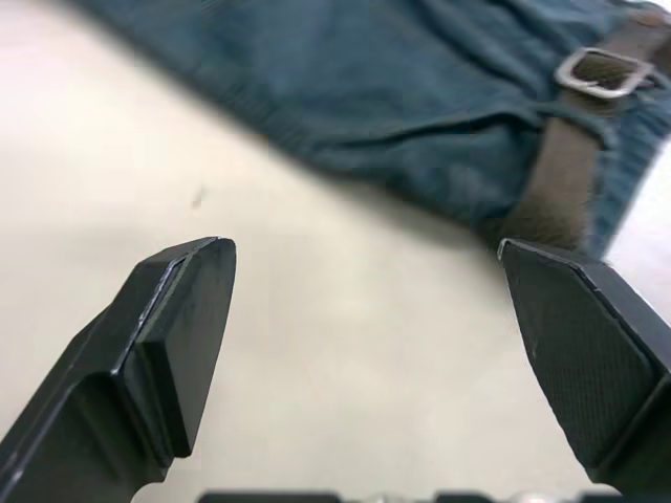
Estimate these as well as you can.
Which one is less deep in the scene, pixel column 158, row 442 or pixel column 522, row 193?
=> pixel column 158, row 442
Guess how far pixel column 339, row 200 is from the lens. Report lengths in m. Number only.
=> 0.173
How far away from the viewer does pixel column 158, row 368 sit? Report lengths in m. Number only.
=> 0.060
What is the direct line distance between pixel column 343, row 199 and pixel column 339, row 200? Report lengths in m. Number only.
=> 0.002
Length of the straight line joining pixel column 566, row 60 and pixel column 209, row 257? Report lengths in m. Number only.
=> 0.232
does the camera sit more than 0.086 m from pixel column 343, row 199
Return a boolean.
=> True
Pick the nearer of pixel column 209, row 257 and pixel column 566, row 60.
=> pixel column 209, row 257
